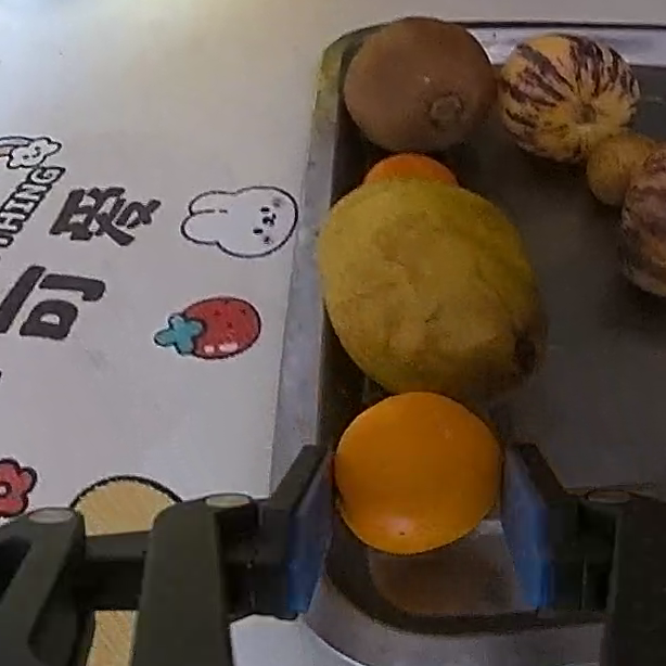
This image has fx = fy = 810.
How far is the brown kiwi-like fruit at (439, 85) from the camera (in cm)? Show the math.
True size ≈ 5.6 cm
Opposite edges: (343, 85), (497, 85)
Apparent size = 497 - 343 = 154 px
Distance from the camera = focal length * true size / apparent size = 810 * 5.6 / 154 = 29.5 cm
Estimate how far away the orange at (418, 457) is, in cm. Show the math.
True size ≈ 3.3 cm
Opposite edges: (418, 392), (418, 555)
Apparent size = 555 - 392 = 163 px
Distance from the camera = focal length * true size / apparent size = 810 * 3.3 / 163 = 16.4 cm
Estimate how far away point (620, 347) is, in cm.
23.2
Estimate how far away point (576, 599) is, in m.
0.11
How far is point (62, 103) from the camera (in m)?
0.33
